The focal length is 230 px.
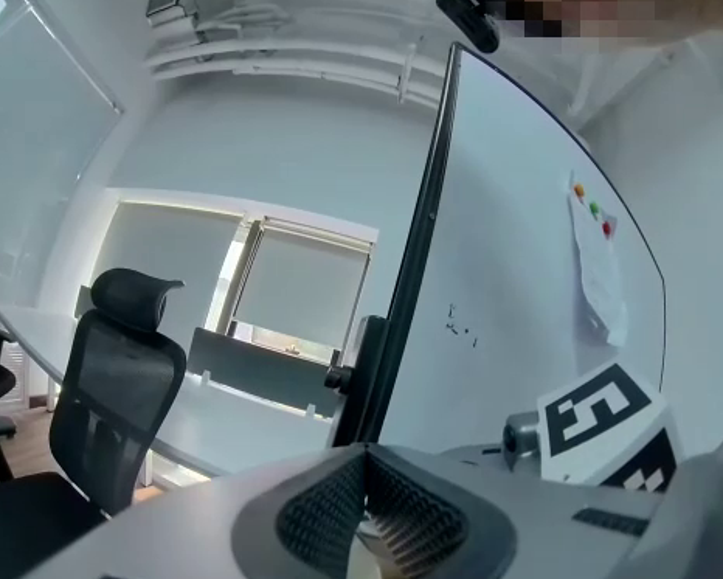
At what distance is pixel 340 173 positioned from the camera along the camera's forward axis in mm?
1324

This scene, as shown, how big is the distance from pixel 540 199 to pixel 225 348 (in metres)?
1.236

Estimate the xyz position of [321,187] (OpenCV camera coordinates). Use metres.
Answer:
(-0.221, -0.584, 1.294)

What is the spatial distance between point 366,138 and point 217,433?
6.106 feet

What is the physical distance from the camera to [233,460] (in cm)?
84.9

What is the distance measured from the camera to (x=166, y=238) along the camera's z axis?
4.372 ft

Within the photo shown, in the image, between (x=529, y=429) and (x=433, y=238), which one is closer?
(x=529, y=429)

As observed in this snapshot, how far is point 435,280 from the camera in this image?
0.715 feet

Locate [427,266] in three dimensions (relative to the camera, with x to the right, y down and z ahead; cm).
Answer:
(6.2, -2.3, 21.8)

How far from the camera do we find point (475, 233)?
0.242m

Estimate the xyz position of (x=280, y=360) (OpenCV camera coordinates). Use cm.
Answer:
(-38.1, 32.6, 101.6)

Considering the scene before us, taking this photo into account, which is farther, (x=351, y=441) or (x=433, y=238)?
(x=433, y=238)

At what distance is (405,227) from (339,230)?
1.231 ft

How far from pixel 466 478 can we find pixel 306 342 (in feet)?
4.262

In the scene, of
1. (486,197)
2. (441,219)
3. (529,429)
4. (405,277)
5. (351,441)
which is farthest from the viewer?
(486,197)

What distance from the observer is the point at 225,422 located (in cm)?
89.4

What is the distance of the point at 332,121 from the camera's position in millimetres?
1419

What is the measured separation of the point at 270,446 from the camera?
89.1 cm

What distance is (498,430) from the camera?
21.1cm

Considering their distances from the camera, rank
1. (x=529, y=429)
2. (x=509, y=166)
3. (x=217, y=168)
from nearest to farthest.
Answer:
(x=529, y=429), (x=509, y=166), (x=217, y=168)

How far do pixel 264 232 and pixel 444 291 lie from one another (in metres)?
1.445

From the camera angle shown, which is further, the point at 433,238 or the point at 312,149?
the point at 312,149

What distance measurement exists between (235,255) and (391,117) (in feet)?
4.566
